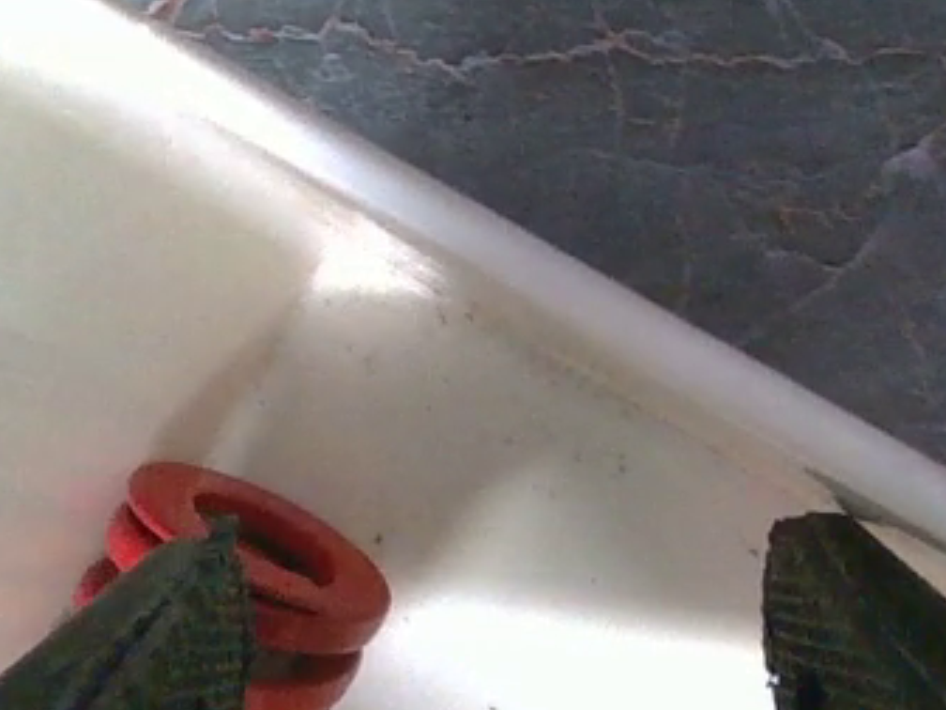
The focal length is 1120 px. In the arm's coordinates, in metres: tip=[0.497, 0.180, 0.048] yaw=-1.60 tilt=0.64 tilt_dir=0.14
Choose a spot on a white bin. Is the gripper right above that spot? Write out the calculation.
White bin: at (260, 266)
Spot straight below the gripper: (497, 564)
Gap right in the image ≈ -0.025 m
Gap up in the image ≈ 0.033 m
Image right, in the arm's axes = (cos(yaw), sin(yaw)) = (cos(-1.60), sin(-1.60)) = (-0.029, -1.000)
Image up, in the arm's axes = (-sin(yaw), cos(yaw)) = (1.000, -0.029)
Move = gap right × image right + gap up × image up = -0.025 × (-0.029, -1.000) + 0.033 × (1.000, -0.029) = (0.034, 0.024) m
New position = tip + move = (0.497, 0.180) + (0.034, 0.024) = (0.531, 0.204) m
Length of the move = √(0.034² + 0.024²) = 0.042 m
Lined up (within 0.02 m)? 0.042 ≥ 0.02, so no
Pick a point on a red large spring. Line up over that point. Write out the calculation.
Red large spring: at (316, 584)
Spot straight below the gripper: (497, 564)
Gap right in the image ≈ -0.018 m
Gap up in the image ≈ -0.001 m
Image right, in the arm's axes = (cos(yaw), sin(yaw)) = (cos(-1.60), sin(-1.60)) = (-0.029, -1.000)
Image up, in the arm's axes = (-sin(yaw), cos(yaw)) = (1.000, -0.029)
Move = gap right × image right + gap up × image up = -0.018 × (-0.029, -1.000) + (-0.001) × (1.000, -0.029) = (0.000, 0.018) m
New position = tip + move = (0.497, 0.180) + (0.000, 0.018) = (0.497, 0.198) m
Length of the move = √(0.000² + 0.018²) = 0.018 m
Lined up before moving (within 0.02 m)? 0.018 < 0.02, so yes
